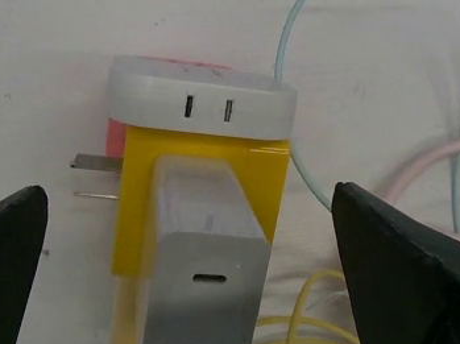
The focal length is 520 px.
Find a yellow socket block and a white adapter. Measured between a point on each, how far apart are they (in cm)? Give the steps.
Yellow socket block: pixel (258, 164), depth ≈ 17.8 cm
White adapter: pixel (153, 92), depth ≈ 16.0 cm
Gap in the image plane ≈ 4.2 cm
Depth gap = 17.8 − 16.0 = 1.8 cm
Straight-line distance = √(gap in the image plane² + depth gap²) = √(4.2² + 1.8²) = 4.6 cm
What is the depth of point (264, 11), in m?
0.291
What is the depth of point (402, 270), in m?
0.099
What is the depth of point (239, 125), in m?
0.166
